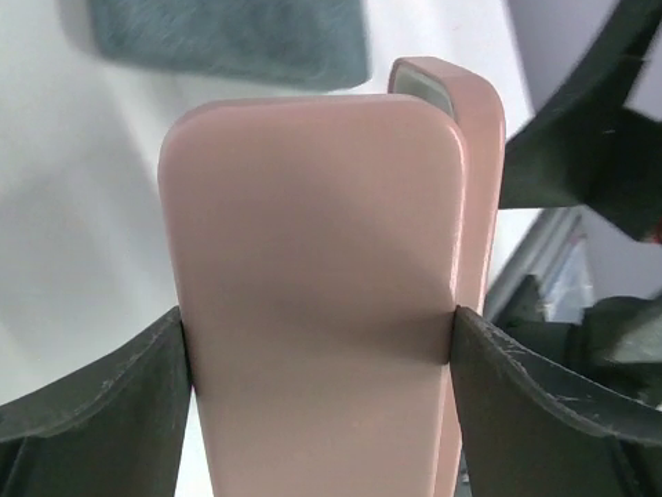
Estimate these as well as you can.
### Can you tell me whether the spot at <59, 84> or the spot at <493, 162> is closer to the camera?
the spot at <493, 162>

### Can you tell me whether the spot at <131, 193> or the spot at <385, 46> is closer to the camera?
the spot at <131, 193>

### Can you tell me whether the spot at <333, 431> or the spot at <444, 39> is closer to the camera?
the spot at <333, 431>

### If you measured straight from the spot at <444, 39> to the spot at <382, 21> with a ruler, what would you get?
around 9.5cm

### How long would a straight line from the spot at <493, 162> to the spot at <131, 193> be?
around 16.4cm

